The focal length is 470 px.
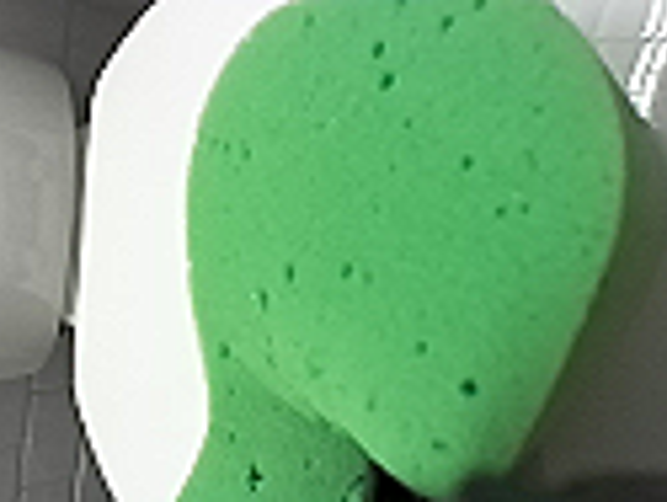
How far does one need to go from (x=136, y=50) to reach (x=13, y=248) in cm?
23.7

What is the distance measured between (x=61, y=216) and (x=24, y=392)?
1.237 ft

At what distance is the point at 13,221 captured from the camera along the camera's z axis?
416 millimetres

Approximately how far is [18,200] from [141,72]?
0.681 ft

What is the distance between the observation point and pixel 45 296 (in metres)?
0.451

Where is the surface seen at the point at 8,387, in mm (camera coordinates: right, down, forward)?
(-458, 192, 650)

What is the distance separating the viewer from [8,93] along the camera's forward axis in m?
0.418

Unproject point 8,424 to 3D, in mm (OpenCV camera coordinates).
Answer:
(-465, 248, 659)

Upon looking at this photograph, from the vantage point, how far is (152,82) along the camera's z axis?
11.57 inches

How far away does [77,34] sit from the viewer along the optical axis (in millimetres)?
571

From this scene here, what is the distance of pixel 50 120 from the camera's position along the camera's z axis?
43.6 cm

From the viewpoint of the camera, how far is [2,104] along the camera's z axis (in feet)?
1.351

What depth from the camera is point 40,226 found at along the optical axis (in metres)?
0.431

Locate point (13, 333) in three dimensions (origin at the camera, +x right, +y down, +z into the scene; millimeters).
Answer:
(-311, 80, 449)

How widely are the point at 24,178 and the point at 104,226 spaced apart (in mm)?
146

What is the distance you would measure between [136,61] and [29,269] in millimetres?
246

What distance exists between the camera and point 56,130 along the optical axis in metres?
0.437
